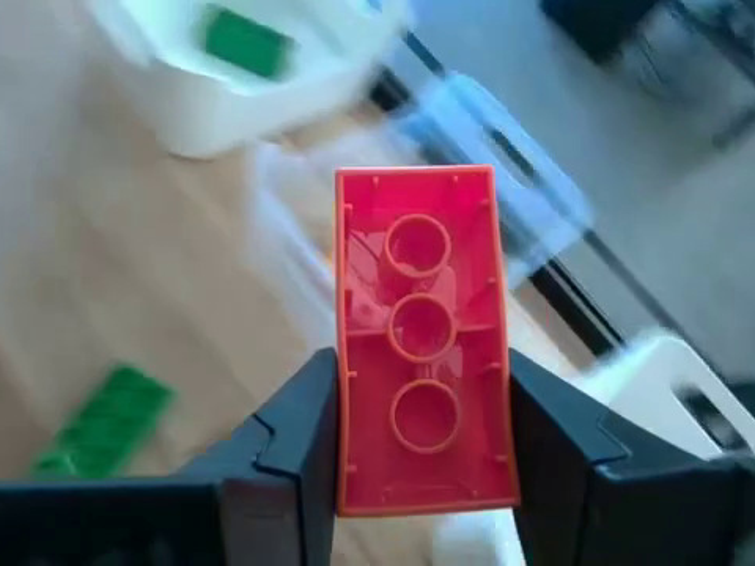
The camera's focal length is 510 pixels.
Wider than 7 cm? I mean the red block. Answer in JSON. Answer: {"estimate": false}
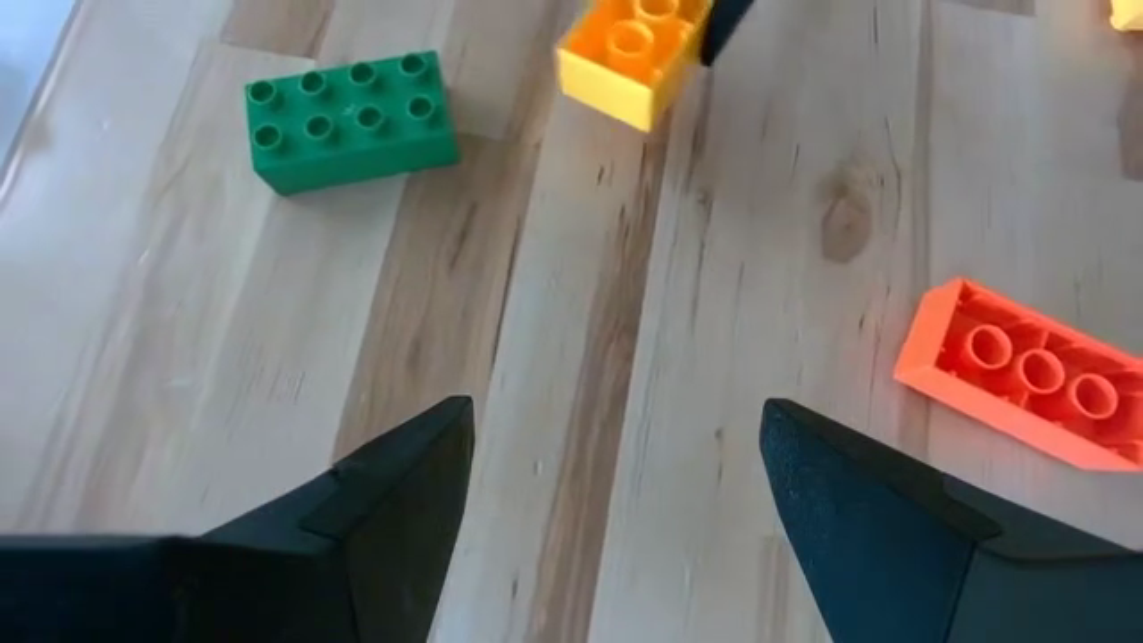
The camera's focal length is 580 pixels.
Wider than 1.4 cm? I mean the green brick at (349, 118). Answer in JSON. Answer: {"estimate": true}
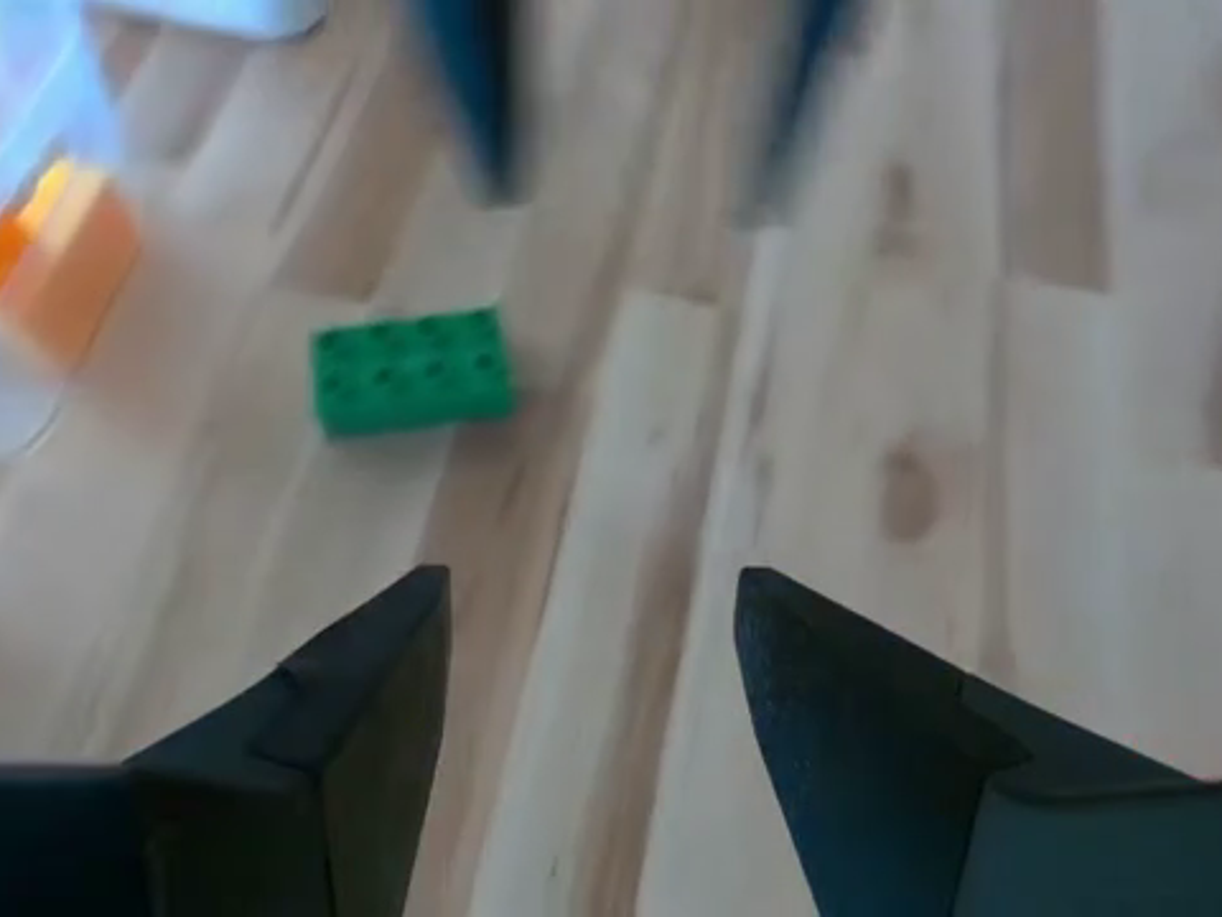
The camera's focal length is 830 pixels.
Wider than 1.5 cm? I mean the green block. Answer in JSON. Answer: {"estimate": true}
